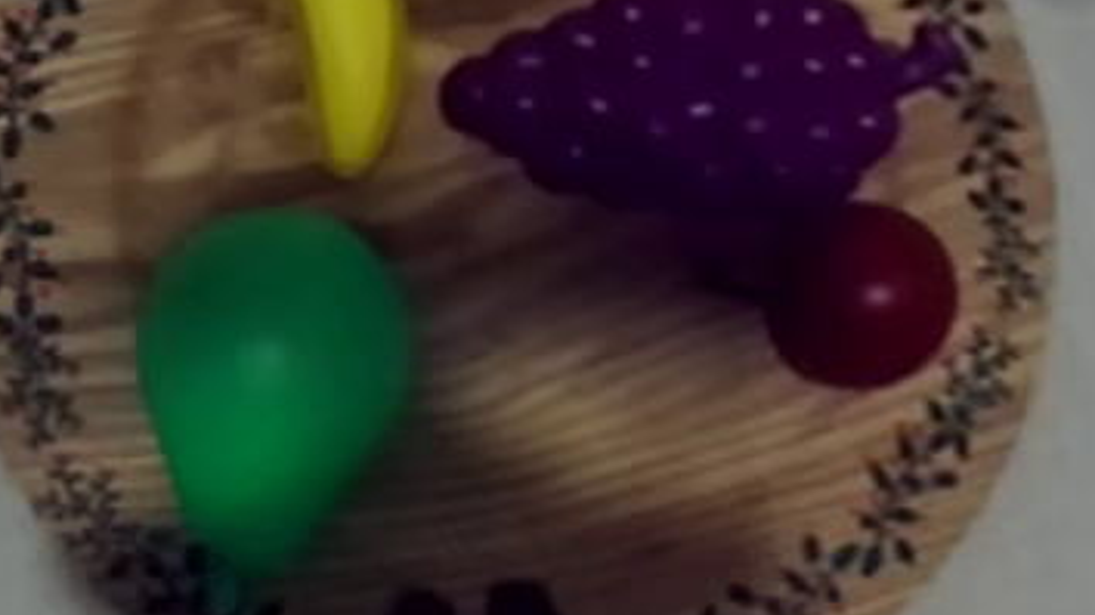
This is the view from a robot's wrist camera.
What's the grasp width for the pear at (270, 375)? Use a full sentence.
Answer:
To fit around the pear at (270, 375), the fingers should spread 2.3 in.
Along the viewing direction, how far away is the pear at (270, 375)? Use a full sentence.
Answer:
In camera coordinates, the pear at (270, 375) has a depth of 9.6 in.
